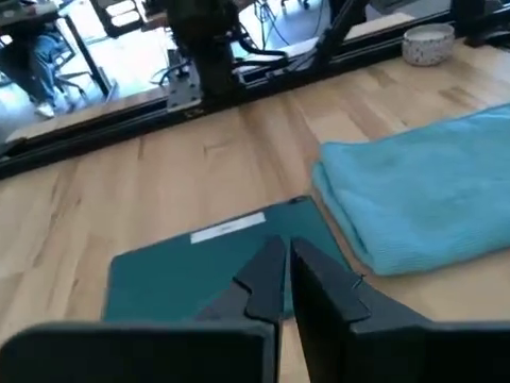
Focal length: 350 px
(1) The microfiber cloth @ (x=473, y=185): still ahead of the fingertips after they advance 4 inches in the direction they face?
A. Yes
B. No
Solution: A. Yes
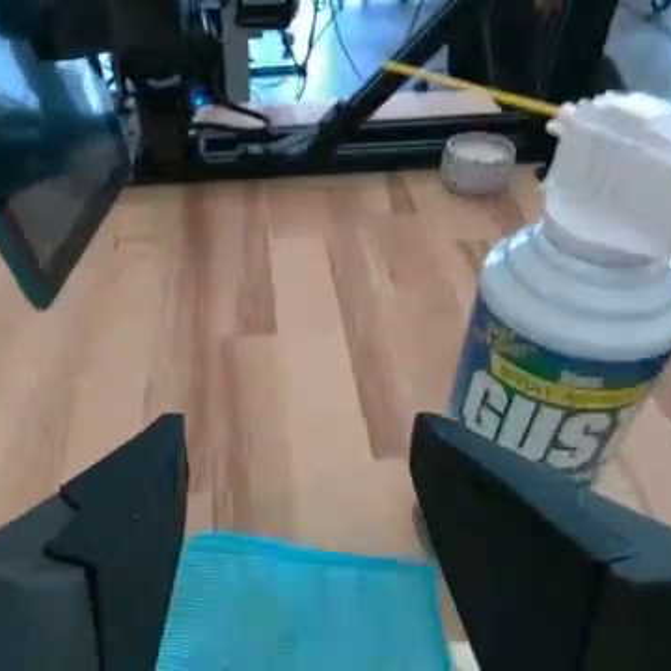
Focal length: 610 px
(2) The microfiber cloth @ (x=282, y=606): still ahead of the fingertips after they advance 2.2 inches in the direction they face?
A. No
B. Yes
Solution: B. Yes
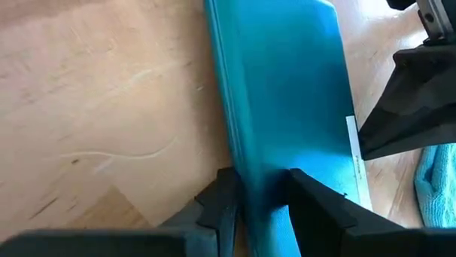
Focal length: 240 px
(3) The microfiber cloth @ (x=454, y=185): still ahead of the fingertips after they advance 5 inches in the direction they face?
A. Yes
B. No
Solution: B. No
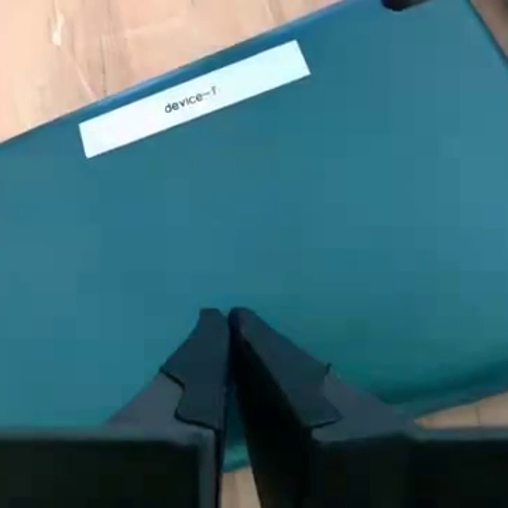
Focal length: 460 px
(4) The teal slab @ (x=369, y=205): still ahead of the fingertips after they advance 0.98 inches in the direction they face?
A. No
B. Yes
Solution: A. No
